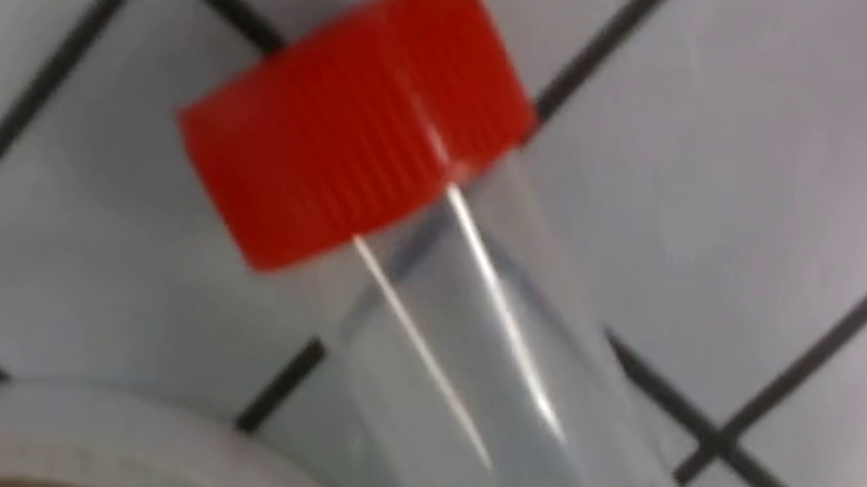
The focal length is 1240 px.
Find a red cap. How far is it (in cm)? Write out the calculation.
Position in the image: (362, 115)
Edges: (310, 35), (411, 215)
Size in pixels = √((411 − 310)² + (215 − 35)²) = 206 px
Actual size ≈ 1.6 cm
Depth = focal length × actual size / size in pixels = 1240 × 1.6 / 206 = 9.6 cm
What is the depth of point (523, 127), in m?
0.103
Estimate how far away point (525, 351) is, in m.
0.127
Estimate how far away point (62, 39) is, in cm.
12.4
